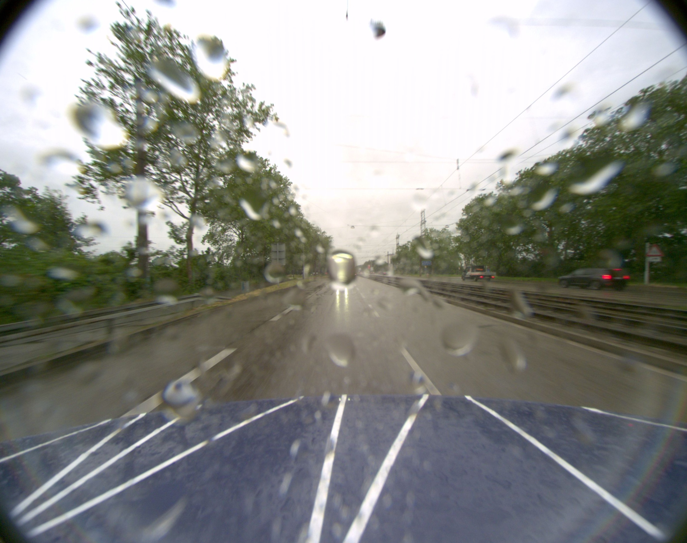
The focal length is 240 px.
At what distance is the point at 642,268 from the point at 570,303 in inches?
968

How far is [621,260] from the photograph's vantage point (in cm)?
2597

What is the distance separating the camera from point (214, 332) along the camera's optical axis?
7056mm

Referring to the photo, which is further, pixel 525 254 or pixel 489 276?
pixel 525 254

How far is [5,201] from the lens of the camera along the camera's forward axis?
29391 mm

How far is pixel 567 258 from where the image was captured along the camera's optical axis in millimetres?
32053

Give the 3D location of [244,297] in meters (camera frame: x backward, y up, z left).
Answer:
(-15.89, -1.52, 6.60)

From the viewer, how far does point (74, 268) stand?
9401 millimetres

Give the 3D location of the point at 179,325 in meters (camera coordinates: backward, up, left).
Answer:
(-8.24, -1.75, 5.64)

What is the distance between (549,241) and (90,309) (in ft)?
138

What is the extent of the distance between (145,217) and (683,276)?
128 feet

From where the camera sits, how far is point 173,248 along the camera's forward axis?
16.5m

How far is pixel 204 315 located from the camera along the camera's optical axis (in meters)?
9.85

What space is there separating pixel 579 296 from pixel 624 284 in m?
9.64

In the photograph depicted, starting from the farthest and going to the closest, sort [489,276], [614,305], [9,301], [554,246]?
[554,246] > [489,276] > [614,305] > [9,301]

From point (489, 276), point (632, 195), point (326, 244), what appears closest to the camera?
point (632, 195)

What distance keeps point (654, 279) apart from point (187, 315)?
36307 mm

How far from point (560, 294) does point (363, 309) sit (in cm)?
1049

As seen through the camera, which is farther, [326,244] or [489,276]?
[326,244]

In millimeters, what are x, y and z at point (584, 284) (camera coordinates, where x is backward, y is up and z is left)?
(-19123, -795, -18969)

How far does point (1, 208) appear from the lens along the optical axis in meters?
29.2

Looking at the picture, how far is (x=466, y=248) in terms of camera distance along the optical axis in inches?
1847

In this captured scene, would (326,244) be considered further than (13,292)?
Yes
